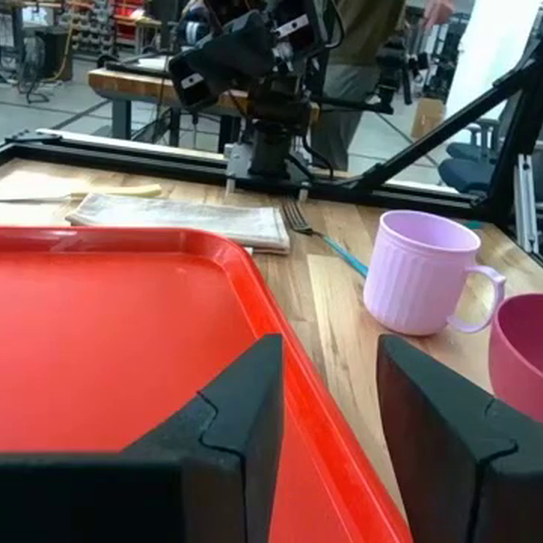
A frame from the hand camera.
[request] Sweeping left in the camera image, does the gripper travel toward or away from the mug?
[reply] away from
[request] Would shoving the mug rightward bring it closer to the middle of the picture?
[reply] no
